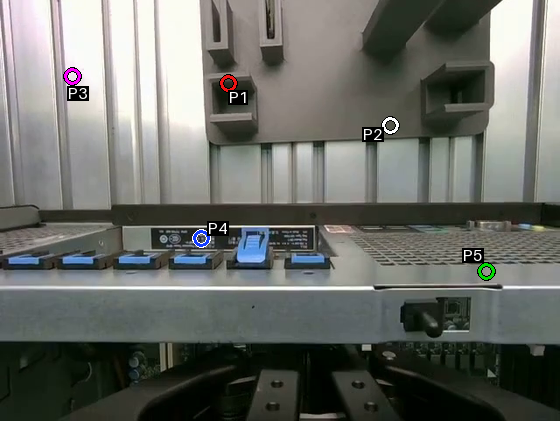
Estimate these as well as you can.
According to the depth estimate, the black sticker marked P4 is 25.6 centimetres from the camera.
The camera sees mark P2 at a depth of 25.7 centimetres.
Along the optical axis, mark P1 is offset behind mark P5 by 11.1 centimetres.
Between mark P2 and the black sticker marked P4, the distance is 16.4 centimetres.
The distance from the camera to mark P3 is 26.5 centimetres.
